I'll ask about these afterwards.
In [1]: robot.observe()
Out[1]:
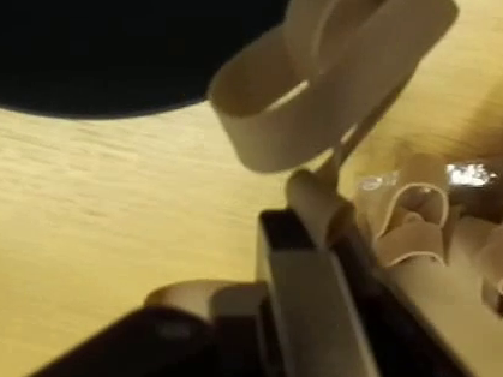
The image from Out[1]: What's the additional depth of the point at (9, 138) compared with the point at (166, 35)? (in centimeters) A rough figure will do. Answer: 7 cm
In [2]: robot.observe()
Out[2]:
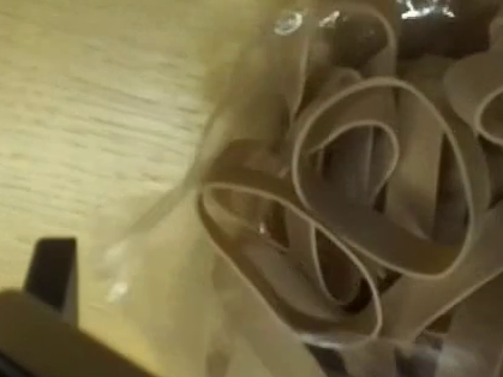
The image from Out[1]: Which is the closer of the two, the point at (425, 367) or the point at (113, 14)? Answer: the point at (425, 367)
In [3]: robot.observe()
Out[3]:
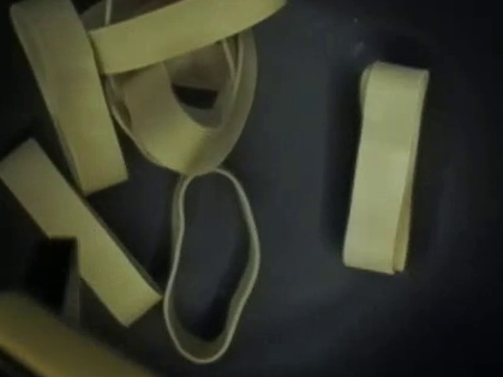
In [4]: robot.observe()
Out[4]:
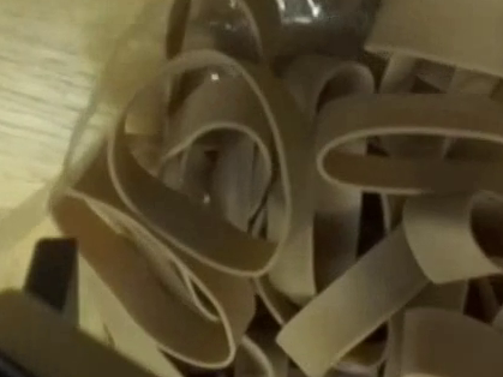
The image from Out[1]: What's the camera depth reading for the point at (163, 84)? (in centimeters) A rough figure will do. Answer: 24 cm
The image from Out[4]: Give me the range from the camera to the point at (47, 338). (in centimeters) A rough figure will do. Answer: 11 cm
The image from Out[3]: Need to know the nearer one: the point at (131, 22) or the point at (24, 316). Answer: the point at (24, 316)
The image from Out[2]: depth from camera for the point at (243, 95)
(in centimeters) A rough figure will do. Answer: 23 cm
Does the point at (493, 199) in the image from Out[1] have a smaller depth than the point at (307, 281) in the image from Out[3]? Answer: nope
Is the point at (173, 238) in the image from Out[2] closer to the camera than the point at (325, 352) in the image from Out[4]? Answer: nope
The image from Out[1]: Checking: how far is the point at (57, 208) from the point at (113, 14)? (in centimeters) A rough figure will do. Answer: 11 cm
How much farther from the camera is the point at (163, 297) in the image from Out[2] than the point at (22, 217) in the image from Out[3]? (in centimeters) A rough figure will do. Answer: 4 cm
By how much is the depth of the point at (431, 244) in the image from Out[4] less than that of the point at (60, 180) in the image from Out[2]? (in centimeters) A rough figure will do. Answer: 8 cm
